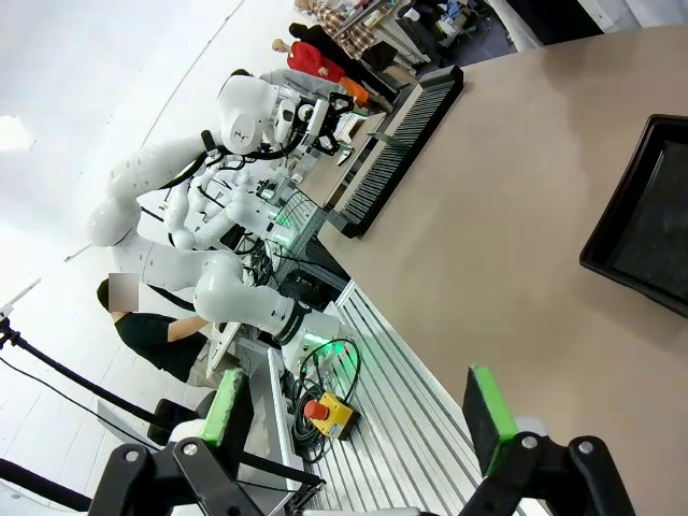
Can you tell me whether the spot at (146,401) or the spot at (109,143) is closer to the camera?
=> The spot at (146,401) is nearer the lens.
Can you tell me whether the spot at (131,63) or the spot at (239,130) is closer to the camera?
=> The spot at (239,130) is nearer the lens.
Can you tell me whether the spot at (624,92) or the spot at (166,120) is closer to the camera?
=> The spot at (624,92) is nearer the lens.
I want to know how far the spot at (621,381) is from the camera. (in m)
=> I'd say 0.25 m.
